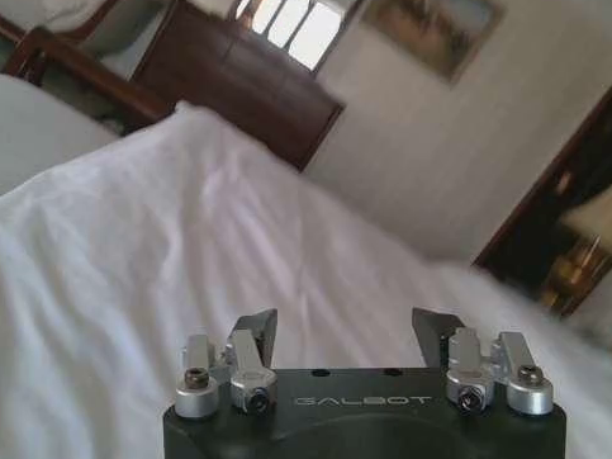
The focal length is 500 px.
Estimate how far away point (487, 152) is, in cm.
364.7
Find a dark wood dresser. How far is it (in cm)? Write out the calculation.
Location: (207, 61)
Opposite edges: (154, 38), (328, 130)
Apparent size = √((328 - 154)² + (130 - 38)²) = 197 px
Real size ≈ 114.2 cm
Depth = focal length × real size / apparent size = 500 × 114.2 / 197 = 289.8 cm
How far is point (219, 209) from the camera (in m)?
0.897
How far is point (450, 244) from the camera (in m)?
3.822
